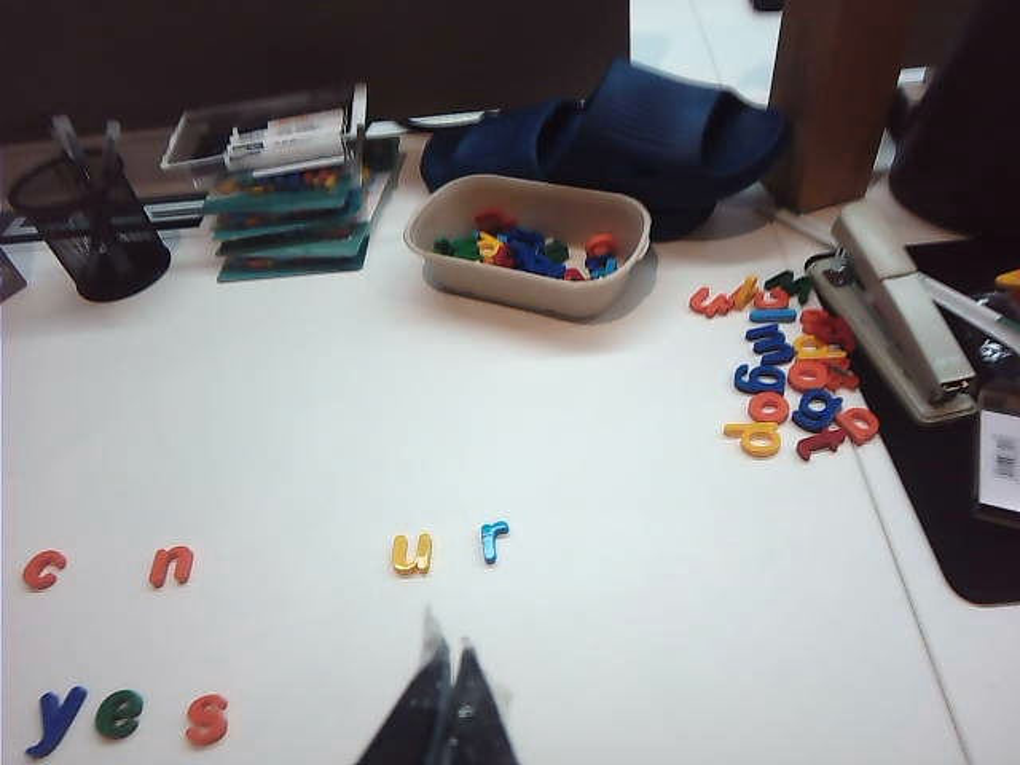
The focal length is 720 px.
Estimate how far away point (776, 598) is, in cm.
38.5
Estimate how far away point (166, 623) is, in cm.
41.5
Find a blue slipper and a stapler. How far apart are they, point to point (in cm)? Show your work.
Blue slipper: at (666, 142), depth ≈ 54.7 cm
Stapler: at (869, 282), depth ≈ 48.1 cm
Gap across the image ≈ 16.6 cm
Depth gap = 54.7 - 48.1 = 6.6 cm
Distance = √(gap across the image² + depth gap²) = √(16.6² + 6.6²) = 17.9 cm
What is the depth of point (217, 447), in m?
0.504
